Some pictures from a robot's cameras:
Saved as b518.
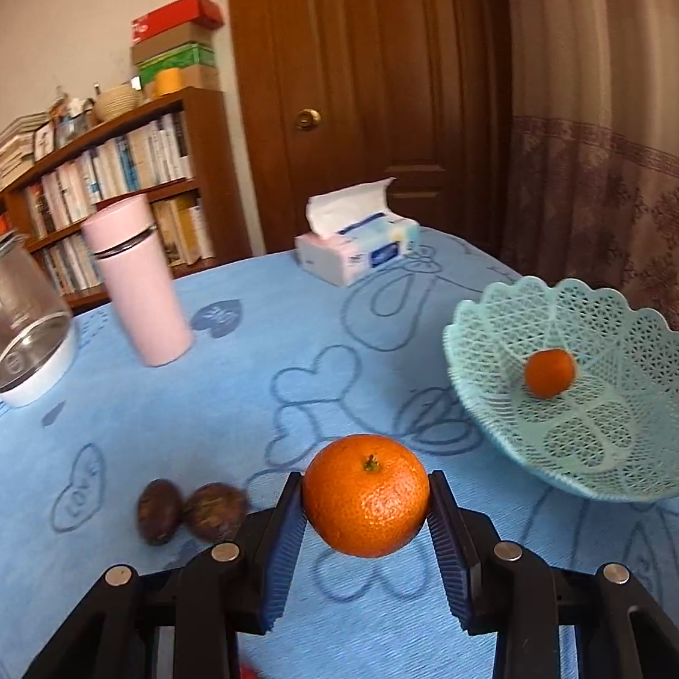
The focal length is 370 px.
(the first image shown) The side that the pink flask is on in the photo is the left.
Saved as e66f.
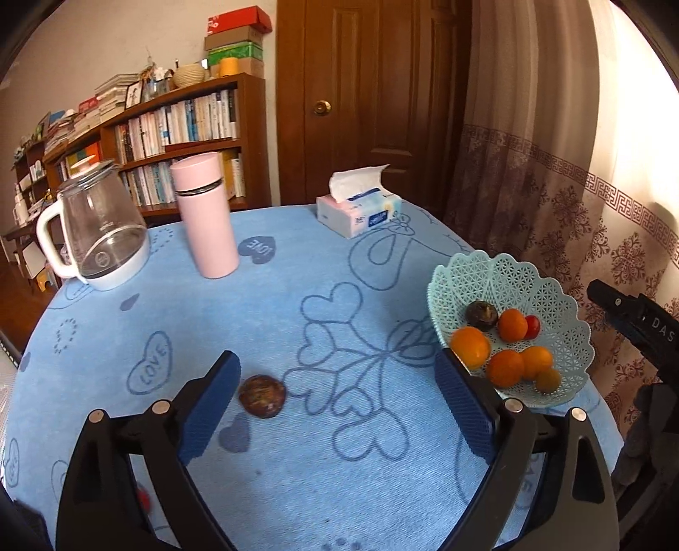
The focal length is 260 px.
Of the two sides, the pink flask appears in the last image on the left.
